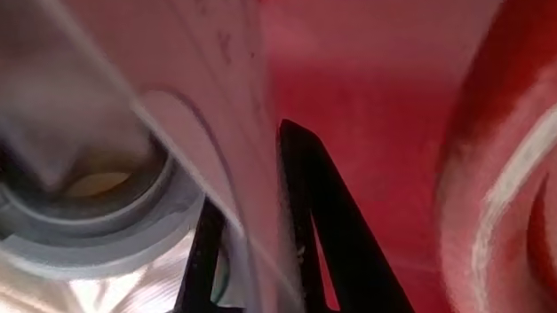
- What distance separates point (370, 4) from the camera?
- 19.8 centimetres.
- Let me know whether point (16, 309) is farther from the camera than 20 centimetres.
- Yes.
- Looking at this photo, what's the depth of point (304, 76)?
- 23.5 centimetres.
